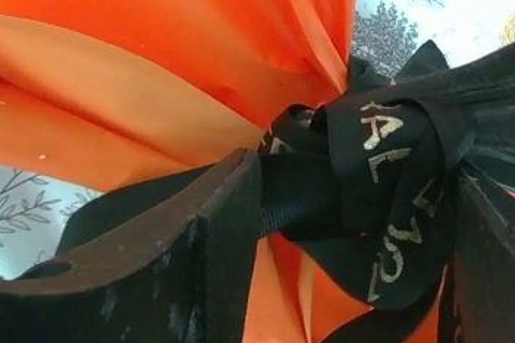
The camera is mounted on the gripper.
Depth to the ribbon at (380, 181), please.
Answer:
12.8 centimetres.
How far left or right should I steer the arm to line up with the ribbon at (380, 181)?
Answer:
Right: 0.7 centimetres.
